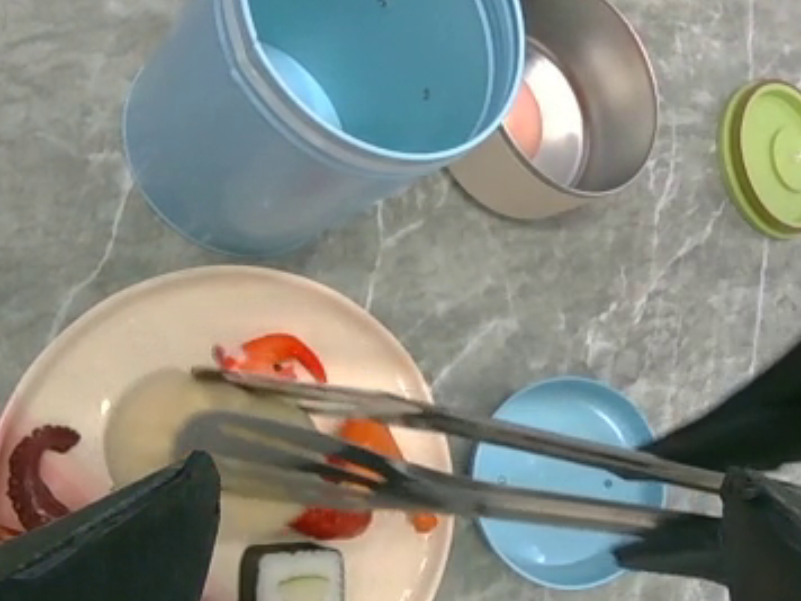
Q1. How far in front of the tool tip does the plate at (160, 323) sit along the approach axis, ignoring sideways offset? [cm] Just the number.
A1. 17.7

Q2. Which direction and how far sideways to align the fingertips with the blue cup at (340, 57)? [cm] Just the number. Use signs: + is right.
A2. -7.1

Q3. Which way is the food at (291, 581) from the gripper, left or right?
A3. left

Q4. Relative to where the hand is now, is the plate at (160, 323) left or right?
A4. left

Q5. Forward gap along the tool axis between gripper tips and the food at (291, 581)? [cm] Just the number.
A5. 9.2

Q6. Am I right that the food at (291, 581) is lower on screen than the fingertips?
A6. yes

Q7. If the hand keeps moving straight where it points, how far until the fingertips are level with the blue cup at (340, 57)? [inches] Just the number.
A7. 11.3

